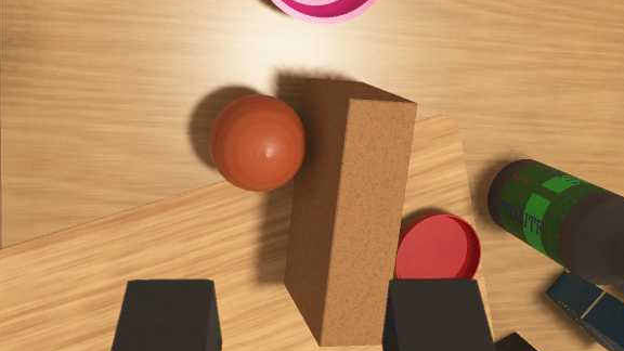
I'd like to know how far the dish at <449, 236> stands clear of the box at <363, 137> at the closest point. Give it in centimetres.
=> 3.4
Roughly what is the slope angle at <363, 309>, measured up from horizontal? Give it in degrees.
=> 0
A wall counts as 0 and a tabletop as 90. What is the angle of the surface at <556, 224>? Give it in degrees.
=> 0
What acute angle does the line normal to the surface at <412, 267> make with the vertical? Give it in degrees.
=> 0
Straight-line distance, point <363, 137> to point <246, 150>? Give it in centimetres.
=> 6.4
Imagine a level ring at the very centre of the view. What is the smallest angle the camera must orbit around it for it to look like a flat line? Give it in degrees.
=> 67
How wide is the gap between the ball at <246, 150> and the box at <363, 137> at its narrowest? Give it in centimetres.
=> 0.5
